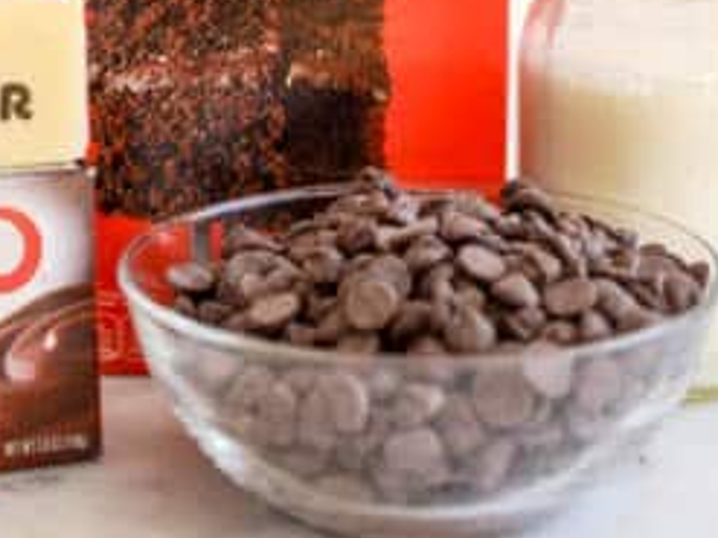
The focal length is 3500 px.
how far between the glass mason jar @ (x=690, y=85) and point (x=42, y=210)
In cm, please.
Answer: 17.3 centimeters
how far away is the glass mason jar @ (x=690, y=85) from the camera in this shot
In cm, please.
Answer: 89.9 centimeters
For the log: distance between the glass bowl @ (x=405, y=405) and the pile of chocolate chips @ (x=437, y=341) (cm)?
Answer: 1.9 centimeters
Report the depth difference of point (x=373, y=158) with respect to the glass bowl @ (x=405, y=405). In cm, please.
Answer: 13.1 centimeters
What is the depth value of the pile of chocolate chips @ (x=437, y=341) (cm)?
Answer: 80.2 centimeters
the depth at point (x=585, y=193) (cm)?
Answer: 91.3 centimeters
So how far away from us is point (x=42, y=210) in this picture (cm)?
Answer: 84.7 centimeters
